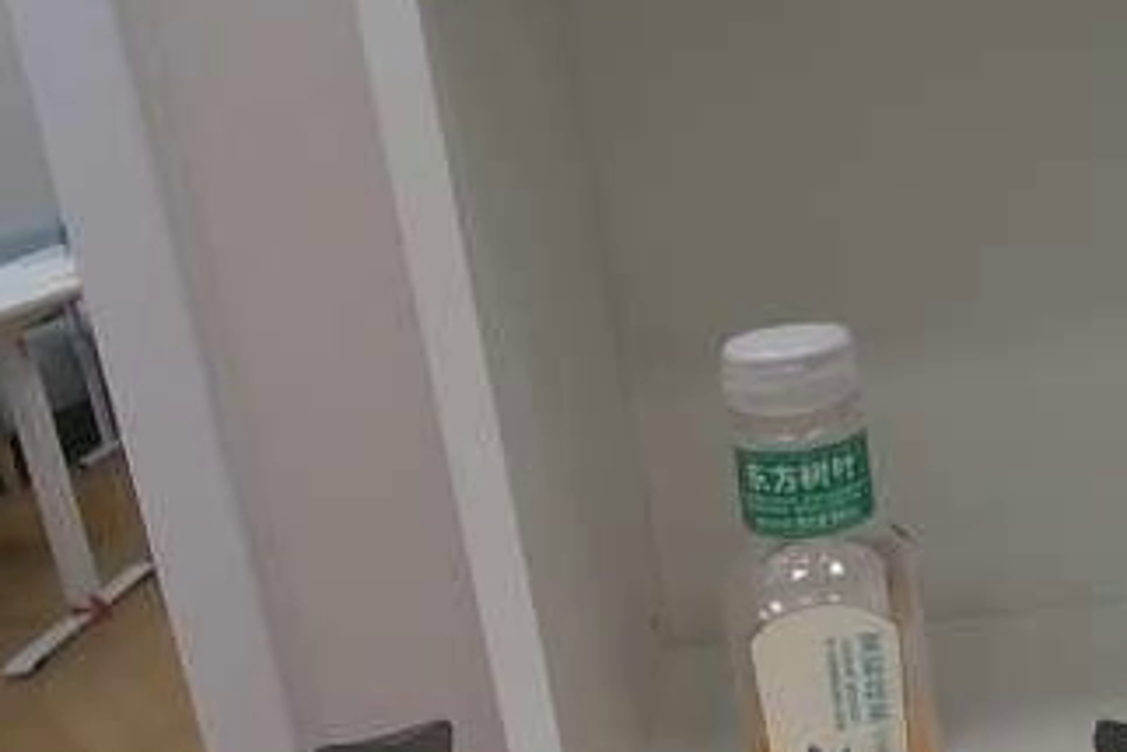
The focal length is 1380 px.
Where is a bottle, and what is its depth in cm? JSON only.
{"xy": [827, 631], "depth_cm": 40.3}
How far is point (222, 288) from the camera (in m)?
0.670
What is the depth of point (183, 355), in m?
0.673
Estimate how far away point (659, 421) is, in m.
0.666
